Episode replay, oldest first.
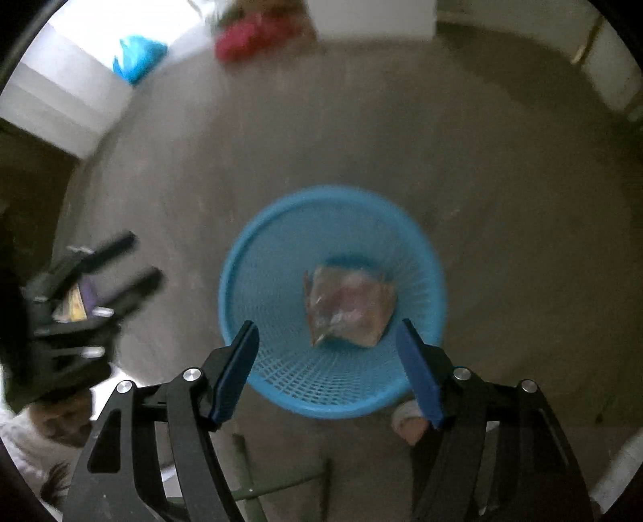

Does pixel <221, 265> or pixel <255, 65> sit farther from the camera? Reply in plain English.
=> Pixel <255, 65>, by depth.
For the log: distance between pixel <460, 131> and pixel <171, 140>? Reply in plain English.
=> approx 79.3 cm
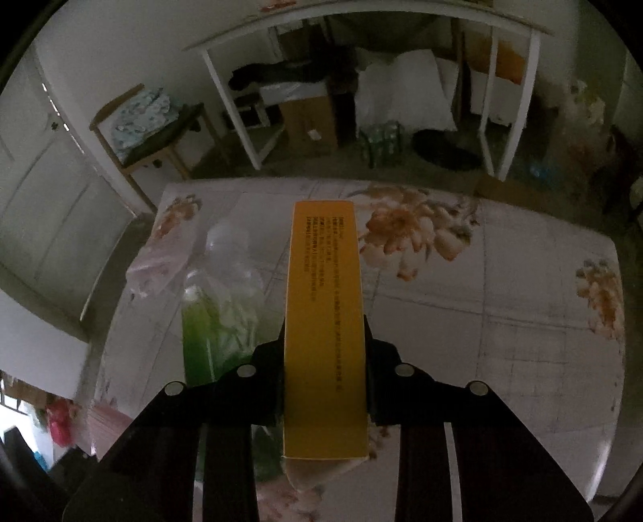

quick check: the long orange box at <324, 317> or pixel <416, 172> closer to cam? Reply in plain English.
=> The nearer one is the long orange box at <324, 317>.
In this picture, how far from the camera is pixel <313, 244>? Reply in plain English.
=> Somewhere near 10.2 cm.
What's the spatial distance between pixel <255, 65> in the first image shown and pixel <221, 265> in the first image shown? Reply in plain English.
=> My estimate is 61.6 cm.
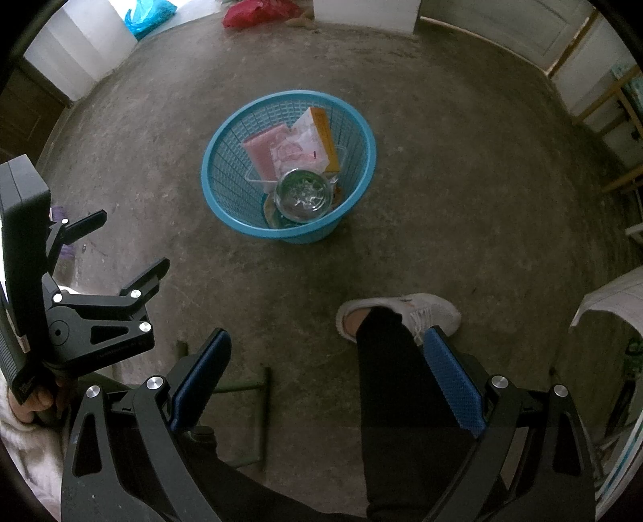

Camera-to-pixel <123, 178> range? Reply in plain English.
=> It's roughly 57.9 cm from the lens.
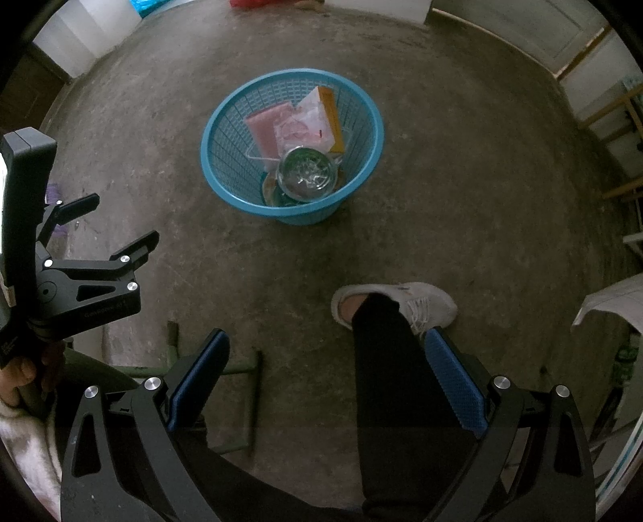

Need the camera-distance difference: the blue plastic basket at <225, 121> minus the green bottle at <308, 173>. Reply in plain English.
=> 4.3 cm more distance.
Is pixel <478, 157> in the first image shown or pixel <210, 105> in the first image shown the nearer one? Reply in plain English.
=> Pixel <478, 157> in the first image shown, it seems.
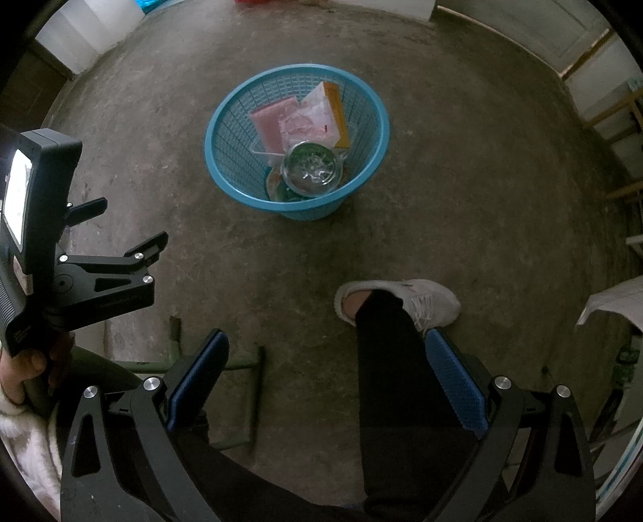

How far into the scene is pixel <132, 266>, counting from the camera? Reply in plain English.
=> The depth is 13.4 cm.
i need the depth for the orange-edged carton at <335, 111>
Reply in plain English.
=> Roughly 30.3 cm from the viewpoint.
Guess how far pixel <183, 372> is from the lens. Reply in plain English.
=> The depth is 7.1 cm.
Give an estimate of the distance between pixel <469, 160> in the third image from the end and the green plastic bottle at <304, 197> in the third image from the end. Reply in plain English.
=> roughly 50.0 cm
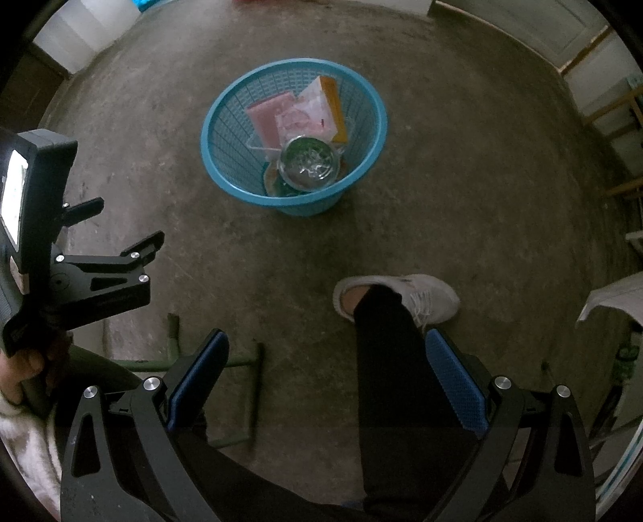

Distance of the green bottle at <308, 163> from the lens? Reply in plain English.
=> 26.5 cm, roughly.
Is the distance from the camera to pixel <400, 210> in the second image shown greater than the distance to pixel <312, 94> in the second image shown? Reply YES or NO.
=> NO
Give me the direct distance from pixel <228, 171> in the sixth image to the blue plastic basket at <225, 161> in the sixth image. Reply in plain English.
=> That's roughly 2.2 cm.
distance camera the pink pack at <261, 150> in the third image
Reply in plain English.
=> Approximately 37.3 cm.
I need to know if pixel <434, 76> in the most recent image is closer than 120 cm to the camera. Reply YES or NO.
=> YES
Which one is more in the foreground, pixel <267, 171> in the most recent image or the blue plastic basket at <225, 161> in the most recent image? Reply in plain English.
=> The blue plastic basket at <225, 161> in the most recent image, it seems.
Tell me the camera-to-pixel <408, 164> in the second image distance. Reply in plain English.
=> The camera is 86.8 cm from pixel <408, 164> in the second image.
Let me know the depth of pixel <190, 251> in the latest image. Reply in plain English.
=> 49.9 cm or so.
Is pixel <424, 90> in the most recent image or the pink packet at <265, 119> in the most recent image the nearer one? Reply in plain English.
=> The nearer one is the pink packet at <265, 119> in the most recent image.
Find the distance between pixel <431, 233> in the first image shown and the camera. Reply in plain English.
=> Looks like 39.1 cm.
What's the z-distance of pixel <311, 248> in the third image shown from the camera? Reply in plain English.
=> Maybe 51.8 cm.
